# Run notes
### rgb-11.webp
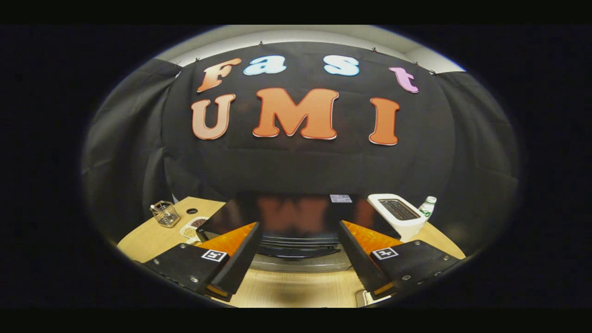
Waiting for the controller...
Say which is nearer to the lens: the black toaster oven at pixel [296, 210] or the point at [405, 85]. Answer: The black toaster oven at pixel [296, 210]
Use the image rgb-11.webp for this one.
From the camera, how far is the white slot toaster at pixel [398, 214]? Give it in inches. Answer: 13.0 inches
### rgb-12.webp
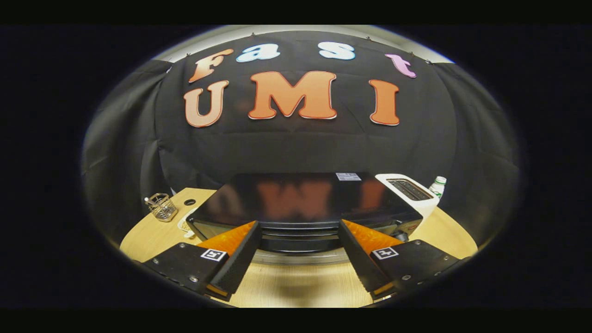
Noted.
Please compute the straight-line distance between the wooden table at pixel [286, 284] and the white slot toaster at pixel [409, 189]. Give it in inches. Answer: 15.8 inches
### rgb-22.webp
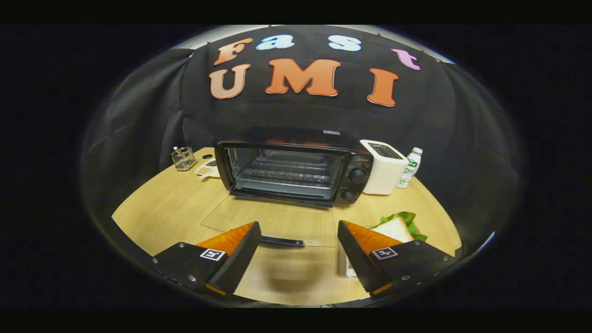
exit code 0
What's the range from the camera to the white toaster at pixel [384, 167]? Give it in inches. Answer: 15.1 inches
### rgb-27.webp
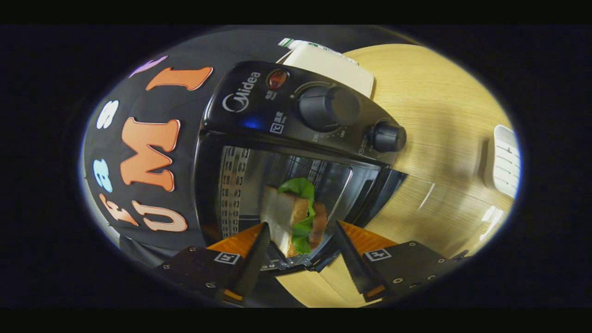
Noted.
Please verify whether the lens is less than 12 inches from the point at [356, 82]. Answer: Yes
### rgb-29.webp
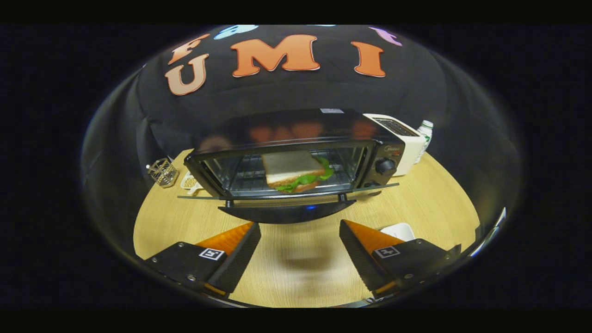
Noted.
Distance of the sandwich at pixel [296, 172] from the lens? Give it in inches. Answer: 11.1 inches
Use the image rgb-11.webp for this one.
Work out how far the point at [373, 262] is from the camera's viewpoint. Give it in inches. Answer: 2.7 inches
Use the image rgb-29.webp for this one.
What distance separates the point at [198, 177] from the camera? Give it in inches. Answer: 9.2 inches
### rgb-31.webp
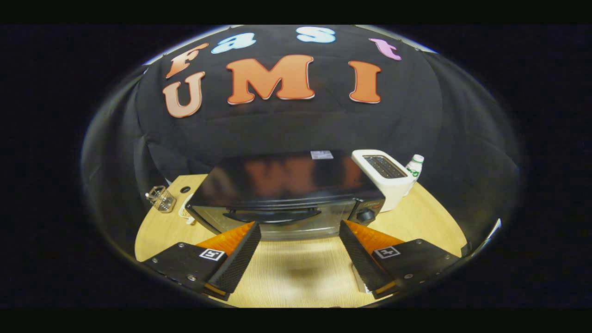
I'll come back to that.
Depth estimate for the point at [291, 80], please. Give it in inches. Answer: 21.3 inches
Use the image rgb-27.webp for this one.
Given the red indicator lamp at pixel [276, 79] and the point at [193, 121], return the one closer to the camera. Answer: The red indicator lamp at pixel [276, 79]
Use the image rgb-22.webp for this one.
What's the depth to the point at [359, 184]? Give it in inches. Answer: 13.0 inches
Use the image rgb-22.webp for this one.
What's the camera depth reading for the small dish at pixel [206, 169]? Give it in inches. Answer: 22.2 inches
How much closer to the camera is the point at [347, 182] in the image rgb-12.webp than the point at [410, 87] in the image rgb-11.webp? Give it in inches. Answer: 10.0 inches
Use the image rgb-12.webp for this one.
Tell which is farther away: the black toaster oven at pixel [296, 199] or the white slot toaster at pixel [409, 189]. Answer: The white slot toaster
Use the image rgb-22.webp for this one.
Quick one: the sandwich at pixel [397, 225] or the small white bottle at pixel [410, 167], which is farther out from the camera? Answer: The small white bottle
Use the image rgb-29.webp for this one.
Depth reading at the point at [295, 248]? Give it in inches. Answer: 10.2 inches
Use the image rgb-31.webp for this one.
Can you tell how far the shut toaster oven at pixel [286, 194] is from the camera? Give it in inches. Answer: 9.3 inches
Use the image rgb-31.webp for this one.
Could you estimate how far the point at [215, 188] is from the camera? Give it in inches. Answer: 10.1 inches
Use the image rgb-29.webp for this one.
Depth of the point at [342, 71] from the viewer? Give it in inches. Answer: 20.1 inches
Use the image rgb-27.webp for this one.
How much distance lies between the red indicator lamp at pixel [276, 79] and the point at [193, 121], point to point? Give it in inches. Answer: 22.5 inches
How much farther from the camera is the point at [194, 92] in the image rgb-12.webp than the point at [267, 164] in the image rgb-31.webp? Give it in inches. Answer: 9.9 inches
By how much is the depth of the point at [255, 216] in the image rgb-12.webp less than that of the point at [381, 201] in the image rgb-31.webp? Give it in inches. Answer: 1.3 inches
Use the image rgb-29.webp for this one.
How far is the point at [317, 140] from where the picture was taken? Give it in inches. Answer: 8.0 inches
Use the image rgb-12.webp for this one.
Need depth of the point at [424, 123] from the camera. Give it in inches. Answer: 22.6 inches
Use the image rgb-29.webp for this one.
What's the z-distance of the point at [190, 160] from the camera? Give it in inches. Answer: 8.0 inches
